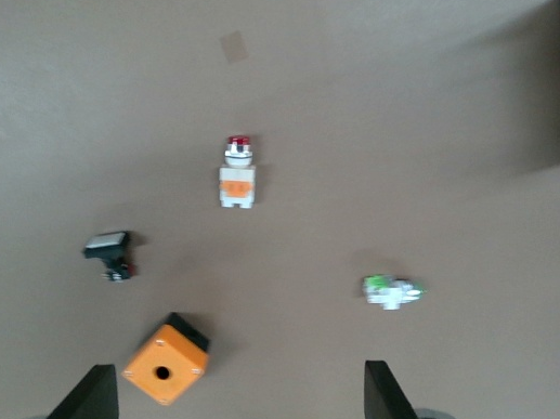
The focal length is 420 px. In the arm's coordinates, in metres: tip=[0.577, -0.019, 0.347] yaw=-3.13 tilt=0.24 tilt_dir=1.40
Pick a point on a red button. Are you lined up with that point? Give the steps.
Red button: pixel (237, 174)
Spot straight below the gripper: (273, 170)
Offset right in the image ≈ -0.040 m
Offset up in the image ≈ 0.000 m
Image right, in the arm's axes = (cos(yaw), sin(yaw)) = (cos(-3.13), sin(-3.13)) = (-1.000, -0.012)
Image up, in the arm's axes = (-sin(yaw), cos(yaw)) = (0.012, -1.000)
Move = offset right × image right + offset up × image up = -0.040 × (-1.000, -0.012) + 0.000 × (0.012, -1.000) = (0.040, 0.000) m
Target = tip + move = (0.577, -0.019) + (0.040, 0.000) = (0.617, -0.019) m
Length of the move = √(0.040² + 0.000²) = 0.040 m
Lined up (within 0.02 m)? 0.040 ≥ 0.02, so no
